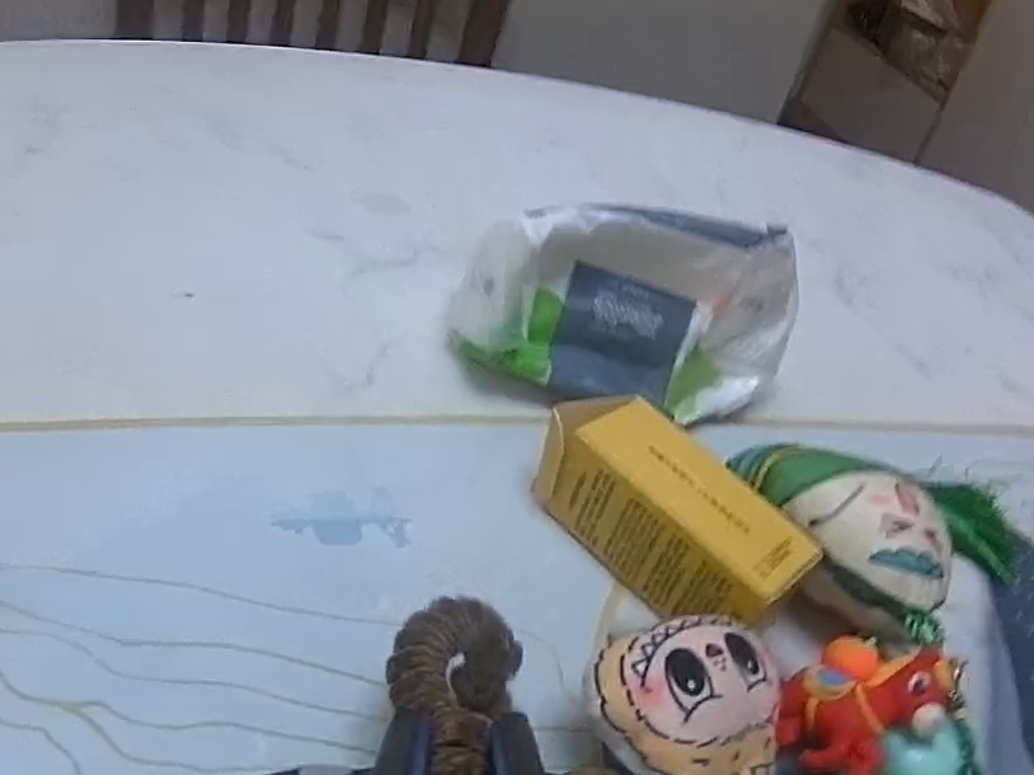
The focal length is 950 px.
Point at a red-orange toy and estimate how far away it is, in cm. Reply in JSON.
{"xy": [836, 713], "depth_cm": 21.7}
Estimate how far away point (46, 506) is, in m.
0.23
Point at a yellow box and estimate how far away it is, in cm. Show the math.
Location: (673, 524)
Endpoints: (550, 421), (772, 606)
Apparent span = √((772 − 550)² + (606 − 421)²) = 289 px
Real span ≈ 7.7 cm
Depth = focal length × real span / apparent span = 950 × 7.7 / 289 = 25.3 cm
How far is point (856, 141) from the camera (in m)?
2.68
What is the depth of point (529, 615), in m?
0.24
